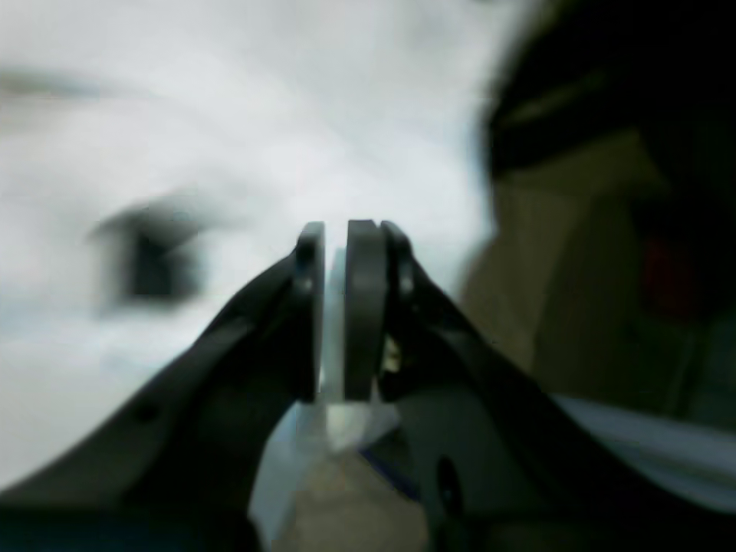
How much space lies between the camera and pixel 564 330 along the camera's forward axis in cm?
137.4

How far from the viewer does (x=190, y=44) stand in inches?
6.99

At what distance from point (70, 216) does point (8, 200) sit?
0.066 ft

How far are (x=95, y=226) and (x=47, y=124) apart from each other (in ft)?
0.14

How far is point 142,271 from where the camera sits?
163 millimetres

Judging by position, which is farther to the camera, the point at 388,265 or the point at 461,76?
the point at 461,76

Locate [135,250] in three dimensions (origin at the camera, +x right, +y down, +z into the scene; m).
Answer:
(-0.092, -0.010, 0.162)

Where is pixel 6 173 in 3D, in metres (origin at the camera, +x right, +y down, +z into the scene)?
(-0.132, -0.037, 0.146)

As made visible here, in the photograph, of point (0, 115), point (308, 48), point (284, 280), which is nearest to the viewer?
point (284, 280)

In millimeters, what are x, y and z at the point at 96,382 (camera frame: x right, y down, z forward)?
(-103, 41, 154)

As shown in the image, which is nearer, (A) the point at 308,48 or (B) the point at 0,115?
(B) the point at 0,115

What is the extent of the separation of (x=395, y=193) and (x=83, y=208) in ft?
0.46

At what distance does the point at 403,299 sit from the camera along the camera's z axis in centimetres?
9.0

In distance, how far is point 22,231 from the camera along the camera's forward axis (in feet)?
0.48

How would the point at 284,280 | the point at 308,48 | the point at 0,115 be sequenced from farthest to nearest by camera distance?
the point at 308,48 > the point at 0,115 > the point at 284,280

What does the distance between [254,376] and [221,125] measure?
14.1cm

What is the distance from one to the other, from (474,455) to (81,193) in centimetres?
16.6

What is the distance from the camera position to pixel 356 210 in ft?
0.68

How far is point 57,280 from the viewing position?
5.91 inches

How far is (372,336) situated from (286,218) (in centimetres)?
11.1

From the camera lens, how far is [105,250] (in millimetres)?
158

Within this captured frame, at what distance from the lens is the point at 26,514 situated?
36mm
